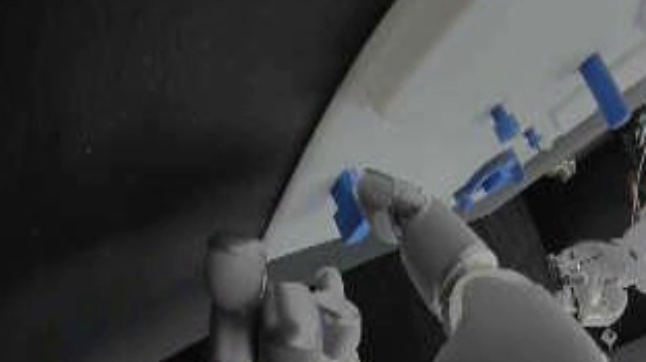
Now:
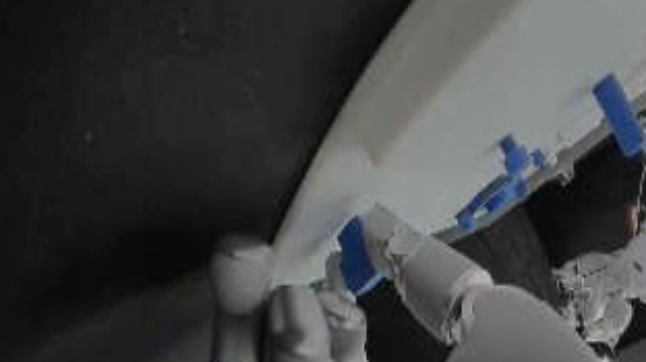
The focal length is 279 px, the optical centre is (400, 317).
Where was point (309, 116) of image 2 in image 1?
[317, 77]
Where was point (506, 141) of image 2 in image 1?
[497, 109]
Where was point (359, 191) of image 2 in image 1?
[361, 154]
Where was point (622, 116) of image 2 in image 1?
[607, 92]
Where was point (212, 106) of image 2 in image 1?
[236, 58]
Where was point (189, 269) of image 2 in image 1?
[200, 219]
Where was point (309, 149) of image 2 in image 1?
[316, 109]
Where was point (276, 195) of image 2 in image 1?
[284, 151]
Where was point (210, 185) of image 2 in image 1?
[227, 132]
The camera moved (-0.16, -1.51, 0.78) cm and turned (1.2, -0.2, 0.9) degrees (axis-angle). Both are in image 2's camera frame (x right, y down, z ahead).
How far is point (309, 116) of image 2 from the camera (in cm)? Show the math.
Same point in image 1: (317, 77)
Lens distortion: too large to triangulate
Depth by eye ≈ 7.2 cm
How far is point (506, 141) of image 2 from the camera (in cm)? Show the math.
Same point in image 1: (497, 109)
Lens distortion: too large to triangulate
Depth by eye ≈ 11.6 cm
